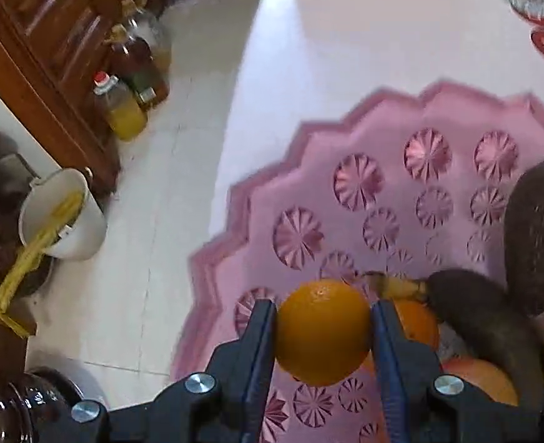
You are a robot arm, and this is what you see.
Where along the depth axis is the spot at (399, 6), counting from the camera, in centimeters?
Its depth is about 32 centimeters.
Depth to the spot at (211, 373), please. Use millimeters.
Maybe 86 millimeters.
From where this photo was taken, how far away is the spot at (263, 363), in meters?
It's about 0.09 meters away.
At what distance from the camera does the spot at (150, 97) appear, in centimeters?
Looks like 126 centimeters.
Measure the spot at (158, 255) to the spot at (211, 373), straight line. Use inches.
Straight line: 40 inches.
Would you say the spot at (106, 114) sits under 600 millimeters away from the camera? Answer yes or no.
no
